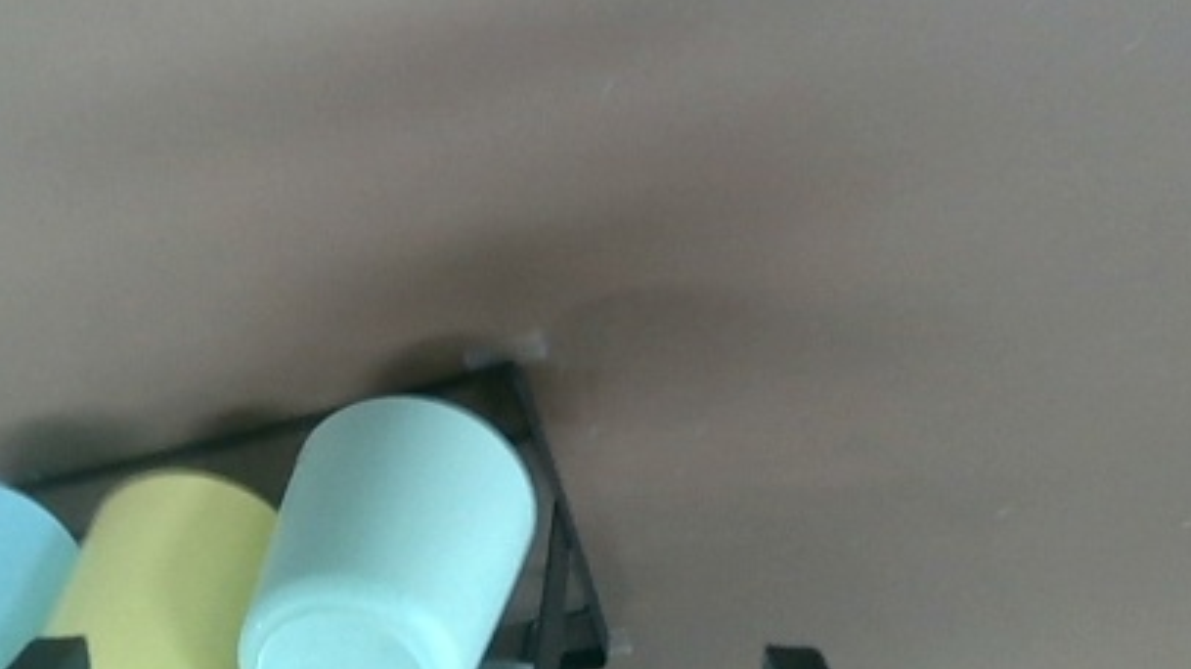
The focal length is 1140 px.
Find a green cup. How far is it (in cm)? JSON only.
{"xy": [388, 579], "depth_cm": 28.0}
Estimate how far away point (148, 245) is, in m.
0.42
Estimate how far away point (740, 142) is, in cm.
39.3
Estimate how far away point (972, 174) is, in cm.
38.9
